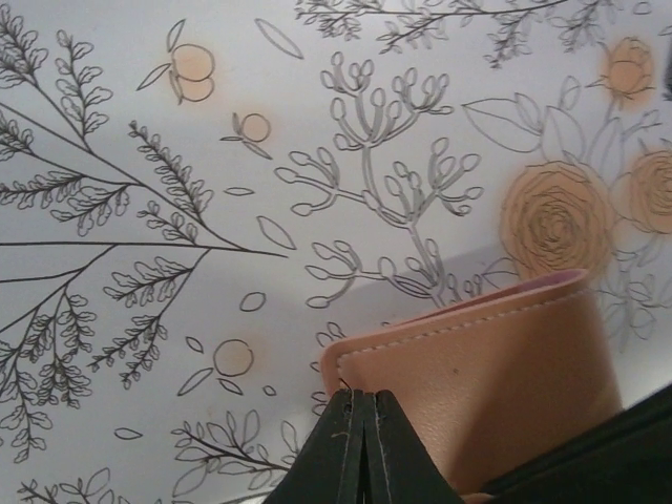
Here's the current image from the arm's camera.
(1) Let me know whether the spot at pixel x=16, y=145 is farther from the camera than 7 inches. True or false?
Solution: False
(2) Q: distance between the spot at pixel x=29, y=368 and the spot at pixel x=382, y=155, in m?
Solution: Looks like 0.094 metres.
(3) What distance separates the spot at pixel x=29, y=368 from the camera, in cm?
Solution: 9.9 centimetres from the camera.
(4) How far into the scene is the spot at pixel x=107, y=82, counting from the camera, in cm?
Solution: 10.3 centimetres from the camera.
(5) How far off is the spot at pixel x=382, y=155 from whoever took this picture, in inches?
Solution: Approximately 4.6 inches.
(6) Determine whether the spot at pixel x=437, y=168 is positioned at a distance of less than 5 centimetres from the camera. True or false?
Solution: False
